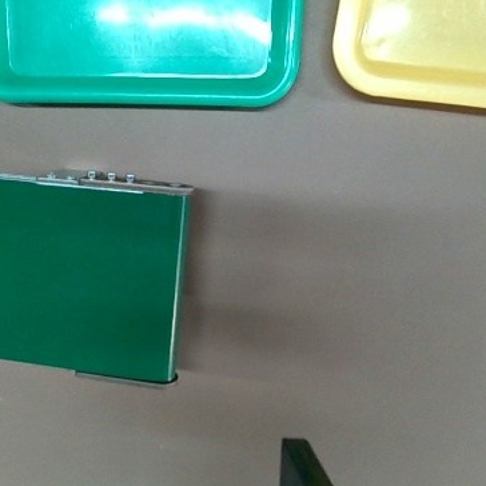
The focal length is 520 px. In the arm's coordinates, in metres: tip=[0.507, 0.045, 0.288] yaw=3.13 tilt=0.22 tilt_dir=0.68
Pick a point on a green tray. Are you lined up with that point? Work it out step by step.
Green tray: at (82, 20)
Going straight down, the gripper lands at: (208, 246)
Error right in the image ≈ -0.101 m
Error up in the image ≈ 0.184 m
Image right, in the arm's axes = (cos(yaw), sin(yaw)) = (cos(3.13), sin(3.13)) = (-1.000, 0.012)
Image up, in the arm's axes = (-sin(yaw), cos(yaw)) = (-0.012, -1.000)
Move = error right × image right + error up × image up = -0.101 × (-1.000, 0.012) + 0.184 × (-0.012, -1.000) = (0.099, -0.185) m
New position = tip + move = (0.507, 0.045) + (0.099, -0.185) = (0.606, -0.140) m
Length of the move = √(0.099² + (-0.185)²) = 0.210 m
Lined up (within 0.02 m)? 0.210 ≥ 0.02, so no
